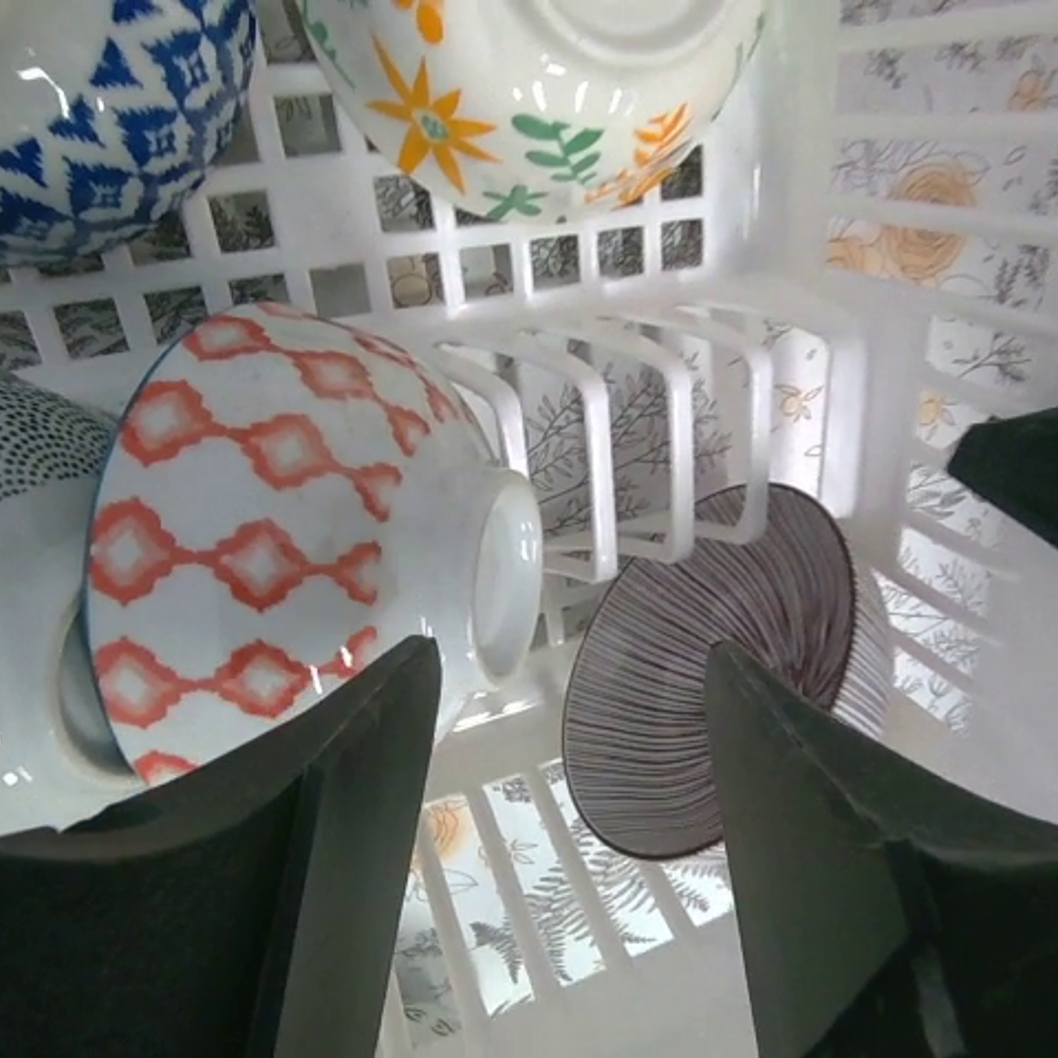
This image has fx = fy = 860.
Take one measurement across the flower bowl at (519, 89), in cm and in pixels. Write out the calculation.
True size ≈ 8.9 cm
Opposite edges: (344, 112), (719, 112)
Apparent size = 719 − 344 = 375 px
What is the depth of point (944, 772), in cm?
25.3
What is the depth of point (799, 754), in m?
0.091
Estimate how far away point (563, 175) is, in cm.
19.9
